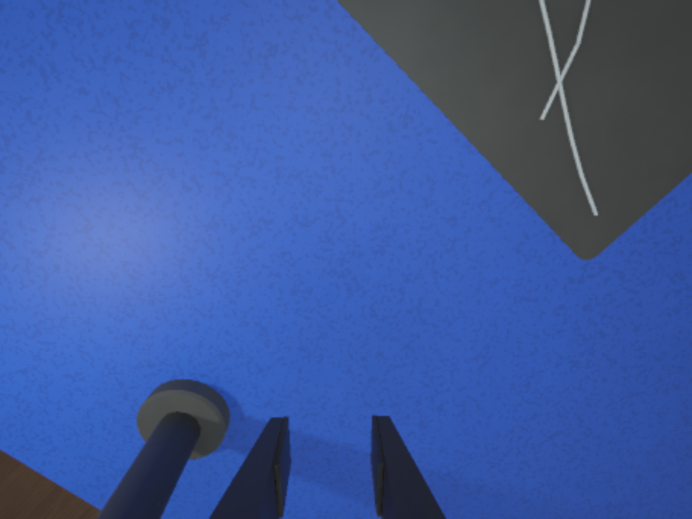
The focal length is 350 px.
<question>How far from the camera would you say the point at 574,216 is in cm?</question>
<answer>32.2</answer>
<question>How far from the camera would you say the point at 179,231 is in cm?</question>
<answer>31.6</answer>
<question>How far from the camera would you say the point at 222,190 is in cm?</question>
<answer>30.7</answer>
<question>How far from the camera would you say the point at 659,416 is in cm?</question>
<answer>39.2</answer>
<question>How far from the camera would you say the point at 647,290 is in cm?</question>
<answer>34.7</answer>
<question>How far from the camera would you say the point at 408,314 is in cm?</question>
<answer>34.6</answer>
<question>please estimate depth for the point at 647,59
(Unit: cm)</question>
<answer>28.7</answer>
